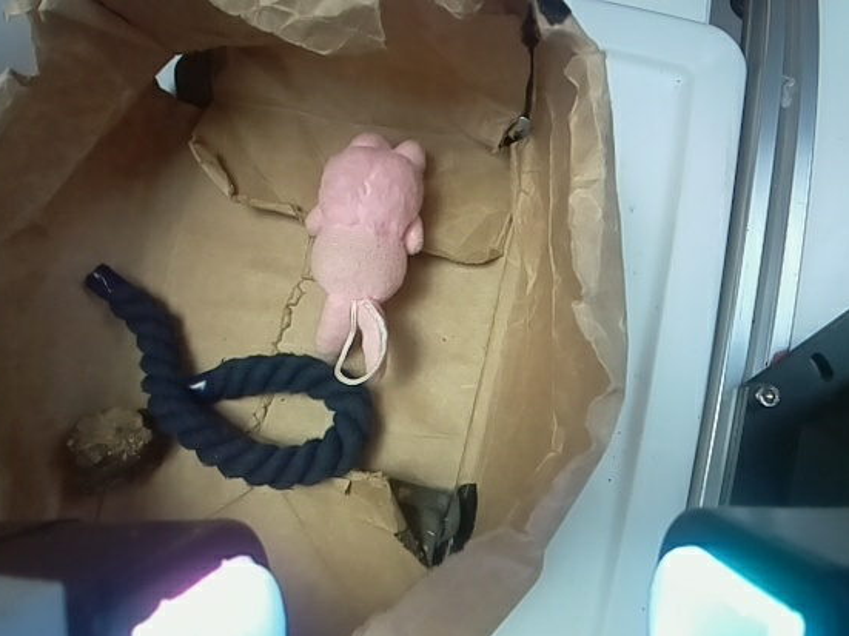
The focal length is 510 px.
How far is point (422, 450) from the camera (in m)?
0.218
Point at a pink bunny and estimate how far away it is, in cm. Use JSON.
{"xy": [365, 222], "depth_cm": 19.0}
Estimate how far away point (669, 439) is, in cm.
21.4
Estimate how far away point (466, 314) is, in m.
0.223
